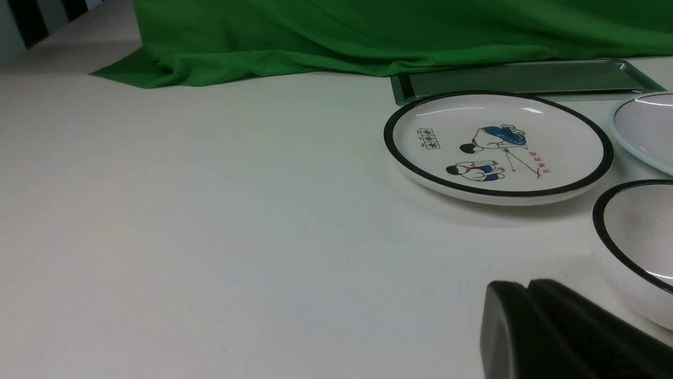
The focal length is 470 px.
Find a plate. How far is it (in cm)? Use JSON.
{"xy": [496, 148], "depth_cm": 42.9}
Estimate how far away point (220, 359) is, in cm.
27.0
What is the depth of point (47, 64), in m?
0.693
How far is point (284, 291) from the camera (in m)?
0.309
